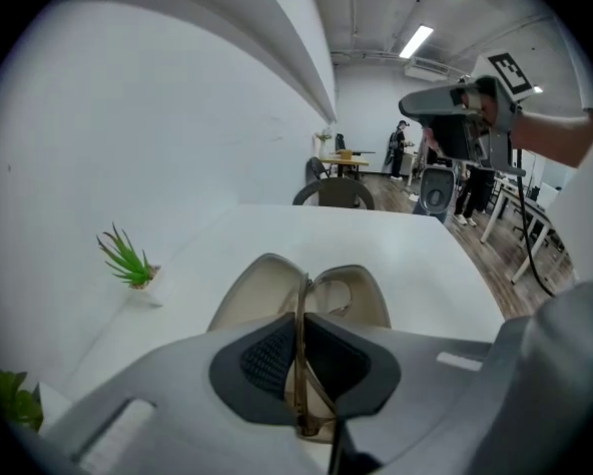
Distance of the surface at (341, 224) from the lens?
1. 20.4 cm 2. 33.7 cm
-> 2. 33.7 cm
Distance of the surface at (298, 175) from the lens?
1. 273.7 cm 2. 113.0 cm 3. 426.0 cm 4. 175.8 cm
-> 2. 113.0 cm
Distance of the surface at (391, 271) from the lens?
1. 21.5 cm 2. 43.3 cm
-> 1. 21.5 cm
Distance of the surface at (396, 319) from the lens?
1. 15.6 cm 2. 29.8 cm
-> 1. 15.6 cm
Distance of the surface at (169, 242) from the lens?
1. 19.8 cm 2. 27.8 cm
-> 2. 27.8 cm
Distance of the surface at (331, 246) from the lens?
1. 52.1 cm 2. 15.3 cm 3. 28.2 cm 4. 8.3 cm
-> 3. 28.2 cm
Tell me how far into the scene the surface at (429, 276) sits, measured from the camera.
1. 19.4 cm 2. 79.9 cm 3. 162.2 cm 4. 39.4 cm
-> 1. 19.4 cm
